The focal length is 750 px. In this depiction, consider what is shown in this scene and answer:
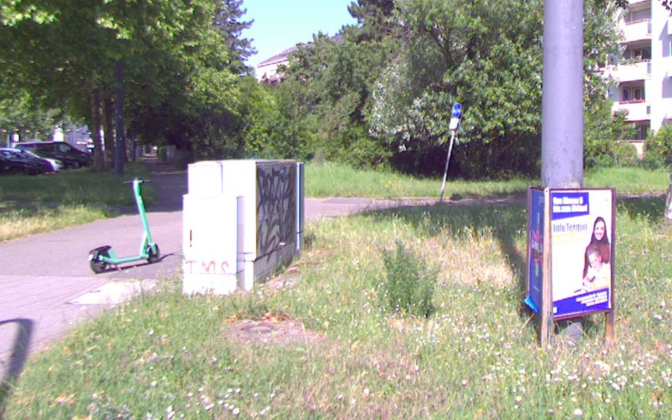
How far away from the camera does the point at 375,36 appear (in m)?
36.4

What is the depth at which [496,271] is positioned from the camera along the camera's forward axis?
8.28 metres

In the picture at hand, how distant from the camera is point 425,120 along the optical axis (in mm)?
27680

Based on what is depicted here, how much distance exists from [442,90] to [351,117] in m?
6.60

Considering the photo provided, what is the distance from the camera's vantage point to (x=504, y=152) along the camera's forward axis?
2990 cm

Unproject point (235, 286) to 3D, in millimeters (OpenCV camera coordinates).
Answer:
(-1077, 792, 8379)

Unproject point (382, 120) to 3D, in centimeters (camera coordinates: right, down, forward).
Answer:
(192, -352, 3042)

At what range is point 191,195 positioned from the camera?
843 cm

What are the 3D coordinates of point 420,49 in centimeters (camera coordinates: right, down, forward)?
(329, -598, 2876)

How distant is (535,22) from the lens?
90.0 feet

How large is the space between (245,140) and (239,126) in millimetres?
5600

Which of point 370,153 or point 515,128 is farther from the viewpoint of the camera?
point 370,153

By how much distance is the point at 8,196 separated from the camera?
2262 cm

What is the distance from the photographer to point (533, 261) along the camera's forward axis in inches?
225

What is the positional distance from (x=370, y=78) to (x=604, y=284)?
27834mm

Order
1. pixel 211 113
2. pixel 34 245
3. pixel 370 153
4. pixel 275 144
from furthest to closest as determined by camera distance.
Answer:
pixel 211 113 → pixel 275 144 → pixel 370 153 → pixel 34 245

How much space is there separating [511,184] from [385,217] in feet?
41.8

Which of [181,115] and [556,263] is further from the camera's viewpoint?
[181,115]

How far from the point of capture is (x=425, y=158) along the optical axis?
3449 centimetres

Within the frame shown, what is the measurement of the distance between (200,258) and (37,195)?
52.4 ft

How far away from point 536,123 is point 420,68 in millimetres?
5867

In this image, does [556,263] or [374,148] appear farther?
[374,148]

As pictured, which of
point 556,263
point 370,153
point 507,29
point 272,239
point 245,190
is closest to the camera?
point 556,263
